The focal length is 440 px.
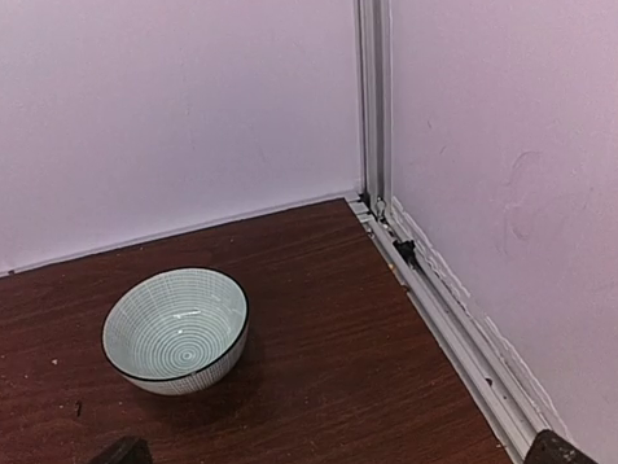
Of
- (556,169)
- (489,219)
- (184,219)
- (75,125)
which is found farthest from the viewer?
(184,219)

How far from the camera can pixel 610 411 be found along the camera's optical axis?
224mm

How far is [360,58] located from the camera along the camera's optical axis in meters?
0.471

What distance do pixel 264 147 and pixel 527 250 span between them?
318 mm

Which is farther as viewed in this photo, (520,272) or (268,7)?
(268,7)

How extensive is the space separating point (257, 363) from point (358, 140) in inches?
12.16

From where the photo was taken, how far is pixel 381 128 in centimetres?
50.4

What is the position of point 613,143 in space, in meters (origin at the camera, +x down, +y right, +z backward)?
(-0.049, 0.166, -0.197)

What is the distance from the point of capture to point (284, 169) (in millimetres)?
527

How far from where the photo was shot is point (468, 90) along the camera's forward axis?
0.327m

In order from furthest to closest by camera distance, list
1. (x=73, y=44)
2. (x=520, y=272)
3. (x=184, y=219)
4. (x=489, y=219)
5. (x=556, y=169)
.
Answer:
(x=184, y=219) > (x=73, y=44) > (x=489, y=219) > (x=520, y=272) > (x=556, y=169)

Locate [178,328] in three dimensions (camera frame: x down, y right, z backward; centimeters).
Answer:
(7.6, -10.4, -33.2)

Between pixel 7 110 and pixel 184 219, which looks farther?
pixel 184 219

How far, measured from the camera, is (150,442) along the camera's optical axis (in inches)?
10.96

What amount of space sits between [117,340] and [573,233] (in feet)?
1.065

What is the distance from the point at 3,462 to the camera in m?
0.257

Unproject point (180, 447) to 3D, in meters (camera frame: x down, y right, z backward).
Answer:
(0.151, -0.091, -0.275)

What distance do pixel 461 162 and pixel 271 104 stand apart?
225 millimetres

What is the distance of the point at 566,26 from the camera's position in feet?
0.679

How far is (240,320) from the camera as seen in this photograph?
11.96 inches

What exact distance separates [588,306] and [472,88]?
18.9 cm

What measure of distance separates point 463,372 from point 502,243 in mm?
108

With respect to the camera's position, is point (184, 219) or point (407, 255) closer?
point (407, 255)
